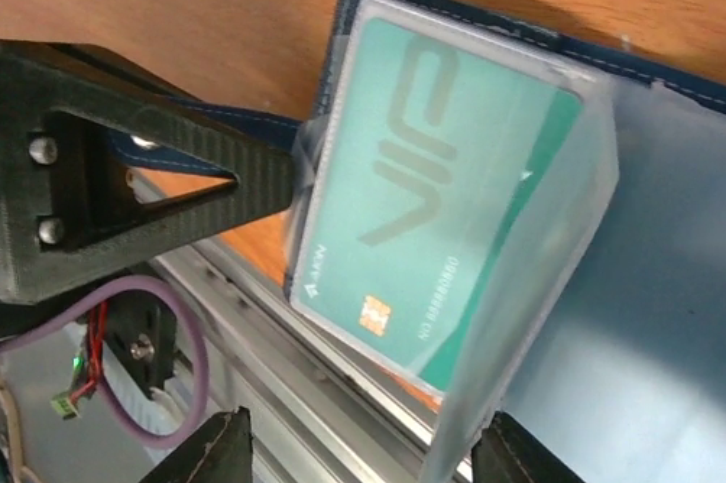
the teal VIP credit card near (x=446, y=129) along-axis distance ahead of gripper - 6 centimetres
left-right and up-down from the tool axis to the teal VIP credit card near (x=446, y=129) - right: 2 centimetres; up: 4 centimetres
